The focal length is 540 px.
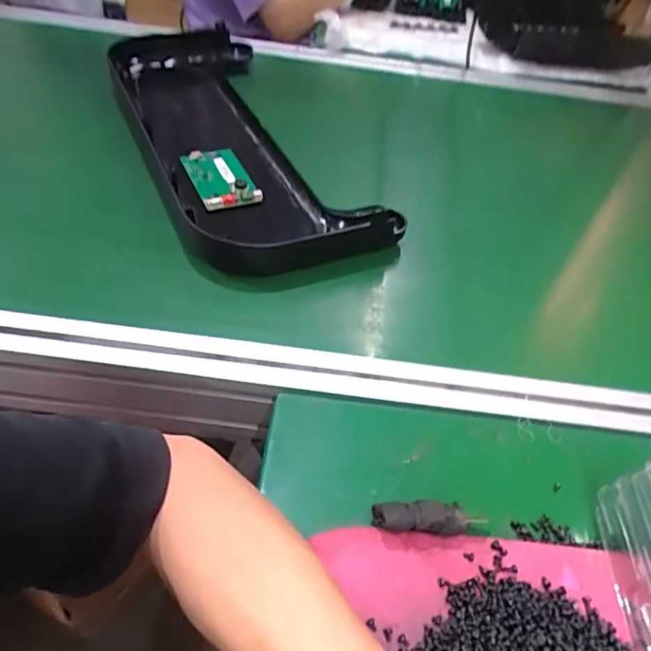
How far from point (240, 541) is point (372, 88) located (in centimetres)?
71.3

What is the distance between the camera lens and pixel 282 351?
444mm

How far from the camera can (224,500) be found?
1.013ft

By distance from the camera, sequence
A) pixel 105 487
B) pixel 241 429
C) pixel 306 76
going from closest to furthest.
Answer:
pixel 105 487
pixel 241 429
pixel 306 76

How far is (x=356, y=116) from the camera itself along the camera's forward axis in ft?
3.02

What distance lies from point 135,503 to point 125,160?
0.35 metres

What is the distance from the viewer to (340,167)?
3.433 ft

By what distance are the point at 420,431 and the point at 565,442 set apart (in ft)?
0.35

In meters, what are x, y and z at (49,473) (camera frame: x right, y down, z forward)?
(-0.141, 0.076, 0.277)

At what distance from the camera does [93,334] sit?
441mm

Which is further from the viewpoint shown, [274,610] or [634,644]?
[634,644]

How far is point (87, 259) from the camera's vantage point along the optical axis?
649mm

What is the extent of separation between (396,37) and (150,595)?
1.01m

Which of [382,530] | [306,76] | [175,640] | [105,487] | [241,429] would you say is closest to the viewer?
[105,487]

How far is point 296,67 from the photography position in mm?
799

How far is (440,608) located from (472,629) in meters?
0.02

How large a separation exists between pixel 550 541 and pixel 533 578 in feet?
0.11

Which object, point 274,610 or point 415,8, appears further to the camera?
point 415,8

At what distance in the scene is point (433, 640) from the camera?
0.29 metres

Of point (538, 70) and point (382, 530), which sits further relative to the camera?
point (538, 70)

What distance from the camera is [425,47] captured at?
2.836 feet

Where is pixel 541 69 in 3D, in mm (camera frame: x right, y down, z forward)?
(343, -407, 862)

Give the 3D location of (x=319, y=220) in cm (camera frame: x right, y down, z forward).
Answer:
(-0.6, -10.7, 55.5)
